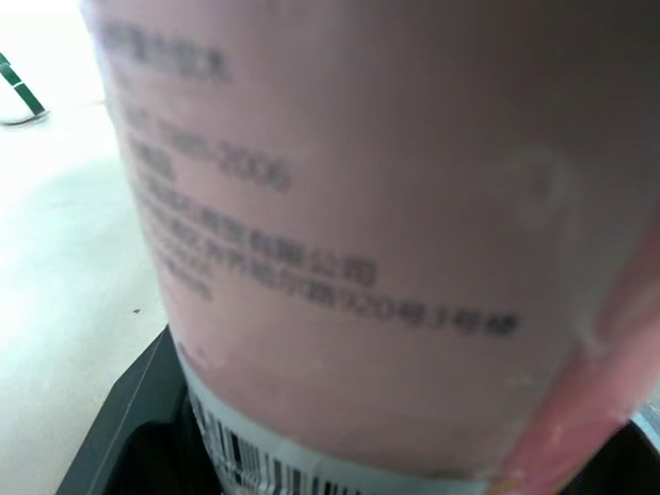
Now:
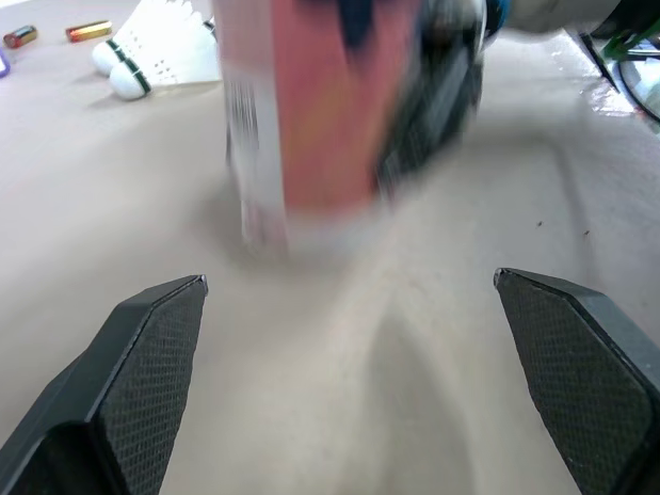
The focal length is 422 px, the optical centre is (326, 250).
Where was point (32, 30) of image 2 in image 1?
out of view
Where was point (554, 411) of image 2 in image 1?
on the gripper
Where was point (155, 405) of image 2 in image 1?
on the gripper
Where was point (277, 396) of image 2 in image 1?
out of view
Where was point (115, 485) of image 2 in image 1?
on the gripper
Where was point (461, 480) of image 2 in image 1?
out of view
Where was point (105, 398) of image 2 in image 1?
on the gripper
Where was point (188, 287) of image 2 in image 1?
on the gripper
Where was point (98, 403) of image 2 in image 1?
on the gripper
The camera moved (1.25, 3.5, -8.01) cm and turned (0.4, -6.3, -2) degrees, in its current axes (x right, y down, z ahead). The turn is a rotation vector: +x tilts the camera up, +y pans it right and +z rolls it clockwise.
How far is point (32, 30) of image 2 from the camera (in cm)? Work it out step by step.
Match in image 1: out of view, so can't triangulate
Estimated depth ~ 45.7 cm
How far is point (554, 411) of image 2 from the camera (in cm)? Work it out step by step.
Match in image 1: it moves with the camera, so can't triangulate
Estimated depth ~ 7.7 cm
